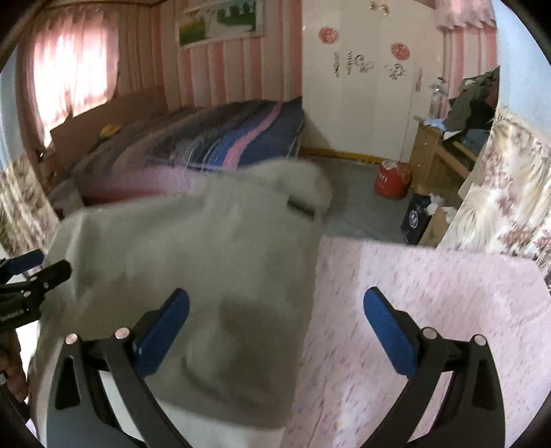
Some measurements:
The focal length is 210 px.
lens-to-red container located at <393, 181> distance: 1.55 metres
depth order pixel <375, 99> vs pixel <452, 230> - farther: pixel <375, 99>
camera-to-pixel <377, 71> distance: 1.54 metres
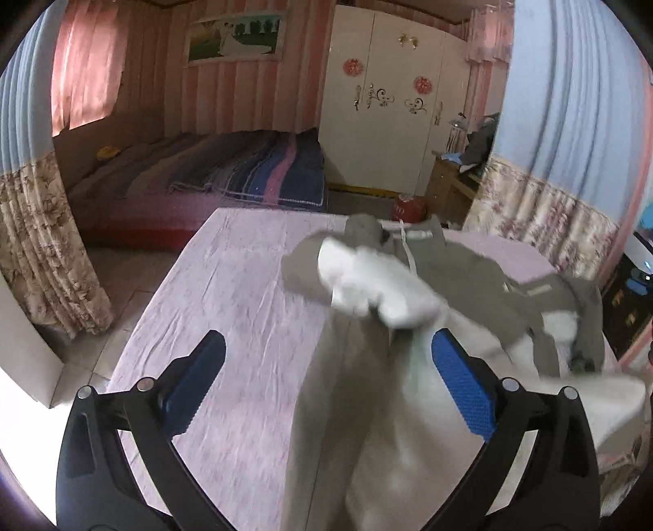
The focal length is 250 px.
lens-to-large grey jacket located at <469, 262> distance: 0.44 metres
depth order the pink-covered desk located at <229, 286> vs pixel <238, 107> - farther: pixel <238, 107>
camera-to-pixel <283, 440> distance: 0.21 metres
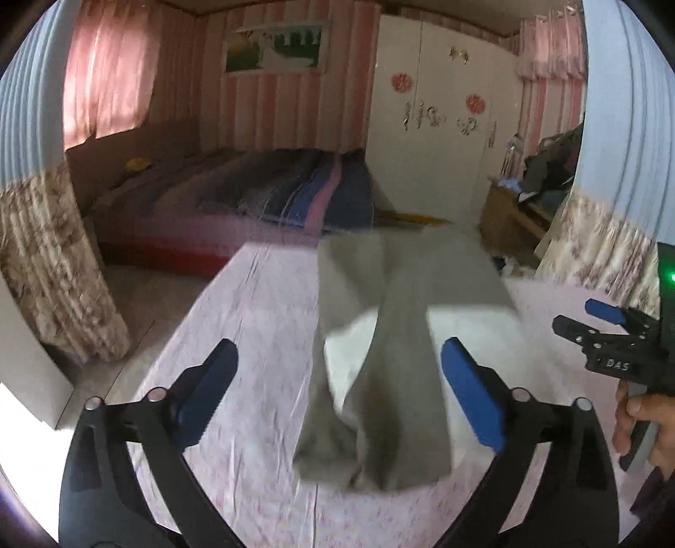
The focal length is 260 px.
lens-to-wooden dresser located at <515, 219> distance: 1.57 metres
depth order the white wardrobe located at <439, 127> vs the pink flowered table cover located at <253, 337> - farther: the white wardrobe
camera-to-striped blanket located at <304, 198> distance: 1.32 metres
